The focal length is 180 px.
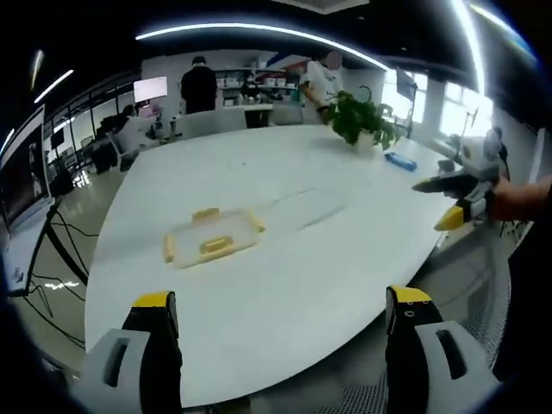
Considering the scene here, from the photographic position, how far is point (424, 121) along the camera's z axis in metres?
3.282

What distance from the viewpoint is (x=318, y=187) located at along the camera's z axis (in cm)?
51.4

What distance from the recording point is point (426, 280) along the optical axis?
258 millimetres

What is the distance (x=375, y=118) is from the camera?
27.29 inches

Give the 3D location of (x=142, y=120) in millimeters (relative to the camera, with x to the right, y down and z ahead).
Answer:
(-1862, -1150, 1713)

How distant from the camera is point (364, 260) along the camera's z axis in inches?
11.95

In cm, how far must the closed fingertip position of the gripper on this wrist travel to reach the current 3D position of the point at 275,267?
17.4

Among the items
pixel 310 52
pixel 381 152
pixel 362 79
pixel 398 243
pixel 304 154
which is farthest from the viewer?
pixel 362 79

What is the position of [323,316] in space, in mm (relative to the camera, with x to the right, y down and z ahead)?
(59, 157, 220)

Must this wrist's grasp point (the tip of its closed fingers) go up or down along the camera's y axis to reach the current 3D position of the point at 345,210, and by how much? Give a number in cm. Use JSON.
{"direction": "up", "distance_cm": 3.9}

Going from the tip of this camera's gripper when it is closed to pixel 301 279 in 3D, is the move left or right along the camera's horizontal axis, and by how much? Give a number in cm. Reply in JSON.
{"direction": "right", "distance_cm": 3.4}

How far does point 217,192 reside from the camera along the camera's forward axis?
1.543ft

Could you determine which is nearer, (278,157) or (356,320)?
(356,320)

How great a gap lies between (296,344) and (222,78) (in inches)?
200.55

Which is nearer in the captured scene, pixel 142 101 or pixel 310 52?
pixel 142 101

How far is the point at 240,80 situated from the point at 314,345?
17.061 ft

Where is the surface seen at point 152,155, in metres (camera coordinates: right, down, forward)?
(-0.691, -0.269, 0.770)

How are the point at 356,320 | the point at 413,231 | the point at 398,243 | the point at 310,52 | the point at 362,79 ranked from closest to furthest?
the point at 356,320, the point at 398,243, the point at 413,231, the point at 310,52, the point at 362,79

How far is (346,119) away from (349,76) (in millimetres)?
5916

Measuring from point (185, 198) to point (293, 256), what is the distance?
0.327 metres

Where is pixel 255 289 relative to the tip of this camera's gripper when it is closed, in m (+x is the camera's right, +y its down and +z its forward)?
(-0.037, 0.076, 0.131)

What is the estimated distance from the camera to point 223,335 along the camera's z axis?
189 mm

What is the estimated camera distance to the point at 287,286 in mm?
261

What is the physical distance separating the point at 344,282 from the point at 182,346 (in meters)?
0.266

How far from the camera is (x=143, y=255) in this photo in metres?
0.278

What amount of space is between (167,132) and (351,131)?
3.986m

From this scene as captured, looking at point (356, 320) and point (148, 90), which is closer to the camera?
point (356, 320)
